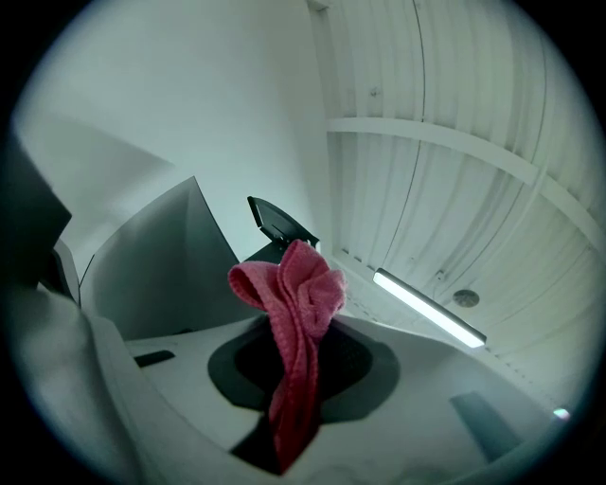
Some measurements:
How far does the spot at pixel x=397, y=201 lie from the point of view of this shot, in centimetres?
112.2 centimetres
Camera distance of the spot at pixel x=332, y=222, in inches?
70.5 inches
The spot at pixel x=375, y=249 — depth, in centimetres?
164.6 centimetres
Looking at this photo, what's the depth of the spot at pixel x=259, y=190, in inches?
38.2 inches
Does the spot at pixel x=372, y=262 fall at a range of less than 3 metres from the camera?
yes
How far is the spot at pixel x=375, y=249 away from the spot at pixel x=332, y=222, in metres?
0.632 metres
